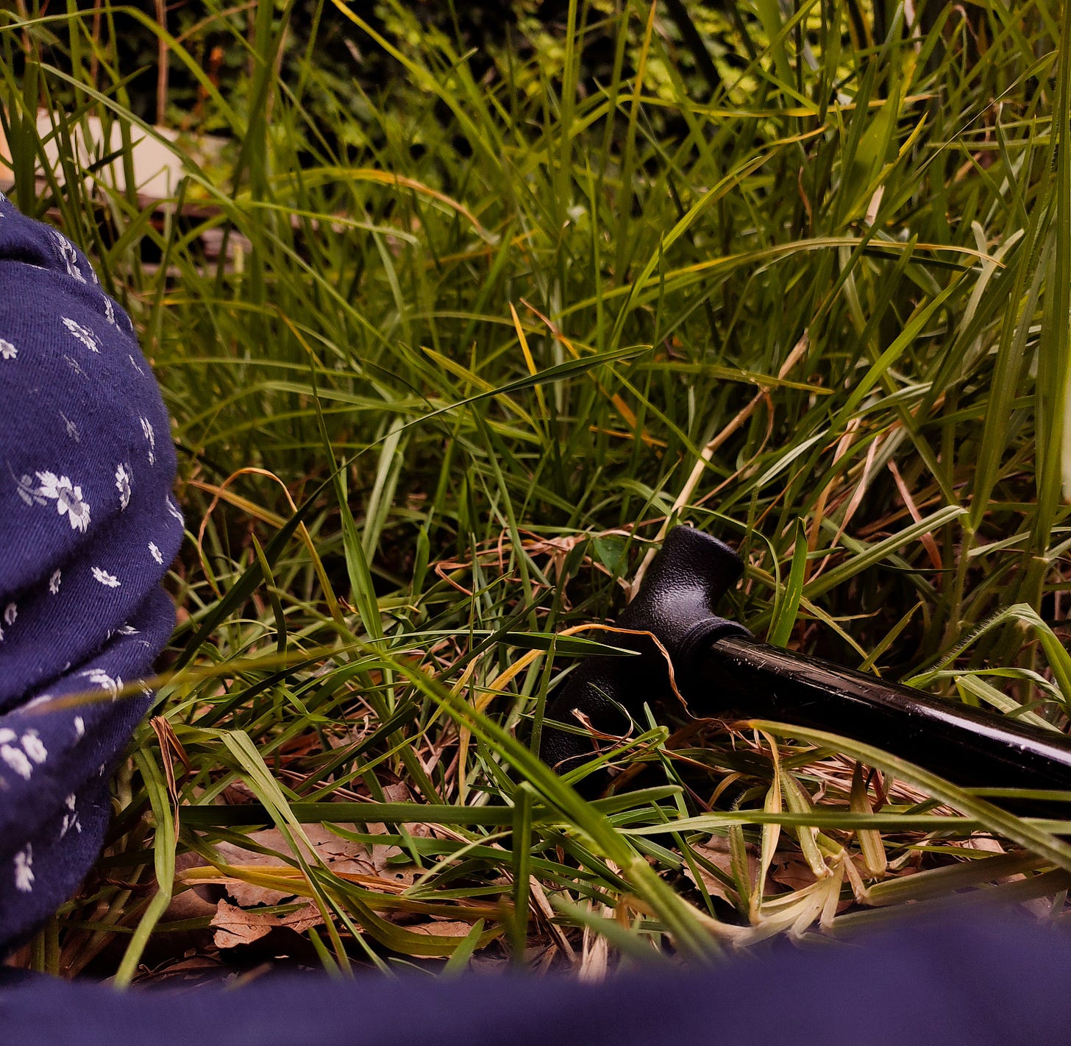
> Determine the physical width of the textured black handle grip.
around 3.7 centimetres
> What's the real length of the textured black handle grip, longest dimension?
around 11.5 centimetres
